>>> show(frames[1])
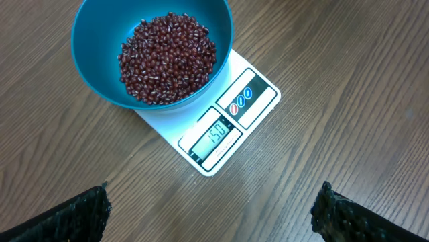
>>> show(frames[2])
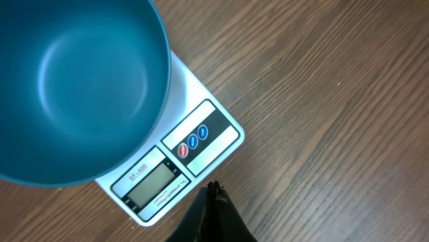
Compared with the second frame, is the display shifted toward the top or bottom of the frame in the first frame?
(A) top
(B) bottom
A

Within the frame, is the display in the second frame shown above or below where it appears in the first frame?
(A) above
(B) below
B

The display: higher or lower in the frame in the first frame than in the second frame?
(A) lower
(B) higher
B

